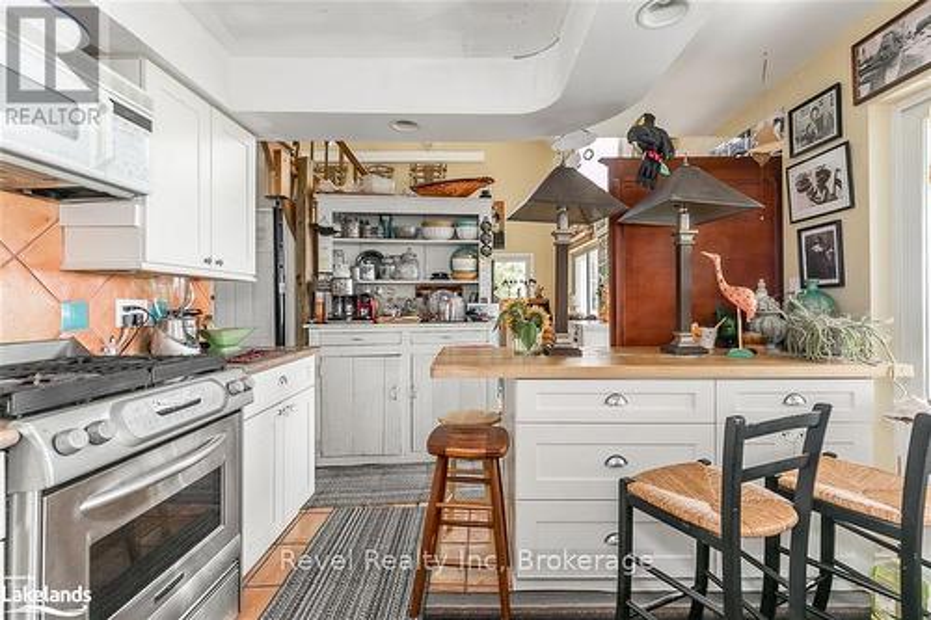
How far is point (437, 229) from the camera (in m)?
4.475
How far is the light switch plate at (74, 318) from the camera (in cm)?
201.9
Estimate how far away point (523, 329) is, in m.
2.402
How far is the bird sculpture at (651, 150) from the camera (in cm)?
264.5
